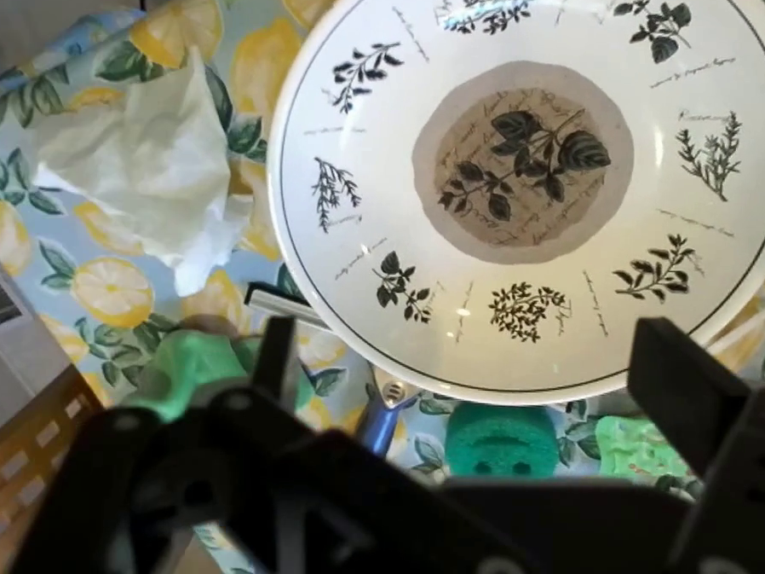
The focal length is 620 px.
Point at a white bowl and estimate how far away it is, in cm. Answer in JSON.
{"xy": [356, 170], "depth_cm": 46.2}
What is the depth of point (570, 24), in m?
0.393
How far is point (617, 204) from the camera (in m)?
0.447
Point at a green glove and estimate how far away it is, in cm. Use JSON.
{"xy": [192, 366], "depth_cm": 57.0}
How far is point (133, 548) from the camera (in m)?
0.091
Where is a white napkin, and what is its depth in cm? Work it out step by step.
Position in the image: (144, 164)
Opposite edges: (109, 102), (194, 294)
Size in pixels = √((194 - 109)² + (294 - 102)²) = 210 px
Actual size ≈ 16.2 cm
Distance from the camera = focal length × actual size / size in pixels = 620 × 16.2 / 210 = 47.8 cm
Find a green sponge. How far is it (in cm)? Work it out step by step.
Position in the image: (503, 443)
Opposite edges: (445, 438), (557, 441)
Size in pixels = √((557 - 445)² + (441 - 438)²) = 112 px
Actual size ≈ 9.4 cm
Distance from the camera = focal length × actual size / size in pixels = 620 × 9.4 / 112 = 52.0 cm
